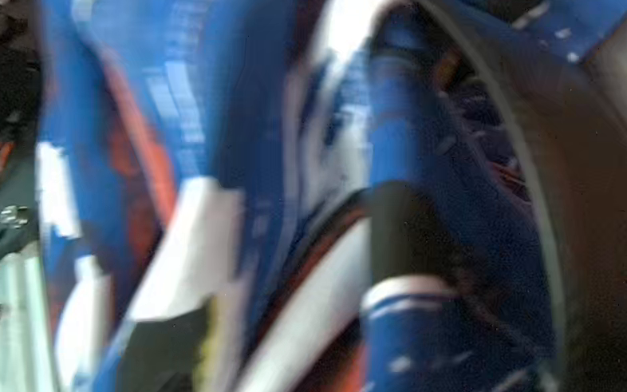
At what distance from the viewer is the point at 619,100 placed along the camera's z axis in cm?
19.5

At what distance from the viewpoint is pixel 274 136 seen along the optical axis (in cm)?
14.6

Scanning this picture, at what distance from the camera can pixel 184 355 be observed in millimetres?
139

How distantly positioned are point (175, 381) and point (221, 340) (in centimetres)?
3.4

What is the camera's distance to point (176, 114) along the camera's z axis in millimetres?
144

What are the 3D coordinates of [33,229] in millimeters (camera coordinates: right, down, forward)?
(-154, 13, 369)

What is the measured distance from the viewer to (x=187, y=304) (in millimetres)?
140

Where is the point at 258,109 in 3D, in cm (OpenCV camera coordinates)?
(-1.3, -2.1, 14.3)

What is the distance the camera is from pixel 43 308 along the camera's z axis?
0.362 meters

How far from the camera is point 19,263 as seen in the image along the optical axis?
1.251ft

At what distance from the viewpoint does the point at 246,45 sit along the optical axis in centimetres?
14.0

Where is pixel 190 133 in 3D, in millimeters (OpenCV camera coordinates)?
(-28, -15, 141)

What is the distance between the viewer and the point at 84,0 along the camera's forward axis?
0.184 metres

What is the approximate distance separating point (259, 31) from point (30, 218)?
0.902 ft
